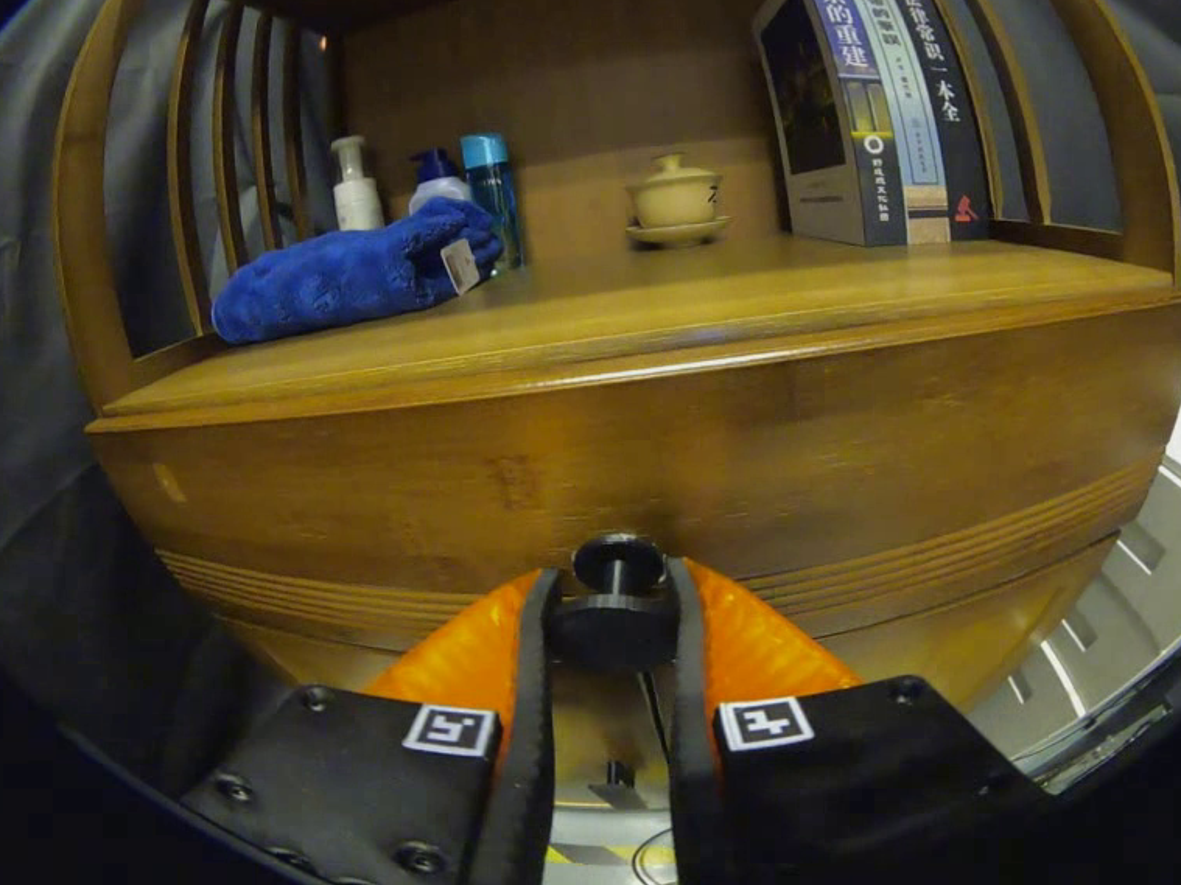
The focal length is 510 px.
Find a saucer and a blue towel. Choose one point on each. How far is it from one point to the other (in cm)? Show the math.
Saucer: at (680, 234), depth ≈ 38.2 cm
Blue towel: at (347, 277), depth ≈ 24.3 cm
Gap in the image plane ≈ 20.5 cm
Depth gap = 38.2 - 24.3 = 13.9 cm
Distance = √(gap in the image plane² + depth gap²) = √(20.5² + 13.9²) = 24.8 cm
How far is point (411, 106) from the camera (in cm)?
42.9
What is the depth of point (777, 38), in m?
0.303
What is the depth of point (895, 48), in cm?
21.7
